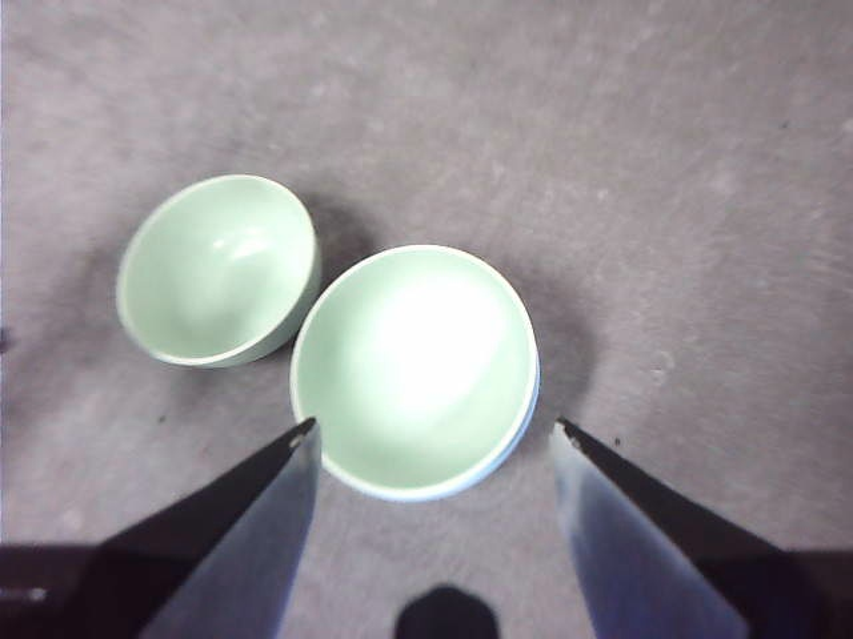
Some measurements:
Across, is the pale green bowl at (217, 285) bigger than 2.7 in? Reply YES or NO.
YES
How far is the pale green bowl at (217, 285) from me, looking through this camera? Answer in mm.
437
